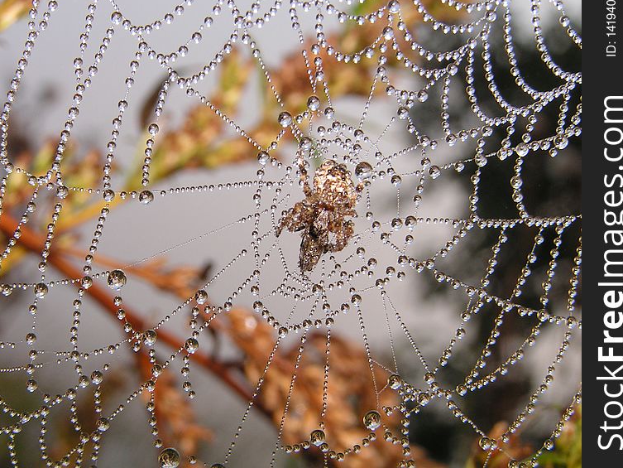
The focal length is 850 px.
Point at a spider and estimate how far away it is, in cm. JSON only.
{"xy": [323, 212], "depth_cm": 9.0}
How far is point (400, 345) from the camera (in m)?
0.108
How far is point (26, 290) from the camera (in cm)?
10.0
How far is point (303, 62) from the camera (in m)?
0.102
